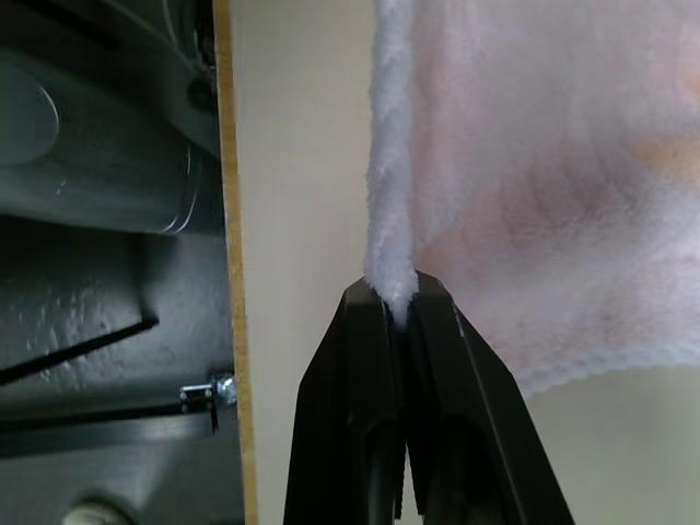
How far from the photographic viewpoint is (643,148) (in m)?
0.126

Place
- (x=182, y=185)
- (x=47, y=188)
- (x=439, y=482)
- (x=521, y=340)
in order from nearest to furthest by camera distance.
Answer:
(x=439, y=482) → (x=521, y=340) → (x=47, y=188) → (x=182, y=185)

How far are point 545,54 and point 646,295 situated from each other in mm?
76

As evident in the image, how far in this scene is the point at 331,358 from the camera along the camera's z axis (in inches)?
2.73

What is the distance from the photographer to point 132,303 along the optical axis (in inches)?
32.03

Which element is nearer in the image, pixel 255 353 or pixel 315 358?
pixel 315 358

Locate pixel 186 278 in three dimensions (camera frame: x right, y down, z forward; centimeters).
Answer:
(-30.0, 3.0, 82.0)

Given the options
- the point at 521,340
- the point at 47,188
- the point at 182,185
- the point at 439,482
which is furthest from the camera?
the point at 182,185

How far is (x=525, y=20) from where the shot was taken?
0.408 feet

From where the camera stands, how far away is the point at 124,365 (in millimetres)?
818

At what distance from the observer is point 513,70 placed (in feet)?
0.402

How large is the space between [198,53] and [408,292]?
0.753 metres

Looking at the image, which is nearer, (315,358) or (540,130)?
(315,358)

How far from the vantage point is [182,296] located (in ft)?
2.693

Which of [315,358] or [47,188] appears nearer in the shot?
[315,358]

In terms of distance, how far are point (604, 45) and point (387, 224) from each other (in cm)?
10.4

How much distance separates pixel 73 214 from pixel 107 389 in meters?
0.678

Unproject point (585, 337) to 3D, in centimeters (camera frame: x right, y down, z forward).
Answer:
(6.6, 2.1, 11.7)

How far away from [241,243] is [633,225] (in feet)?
0.386

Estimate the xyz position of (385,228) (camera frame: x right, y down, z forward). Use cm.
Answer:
(0.8, -0.6, 8.1)

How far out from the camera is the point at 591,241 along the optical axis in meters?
0.118

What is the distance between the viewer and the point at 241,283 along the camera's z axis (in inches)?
5.65

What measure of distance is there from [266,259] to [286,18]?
77mm
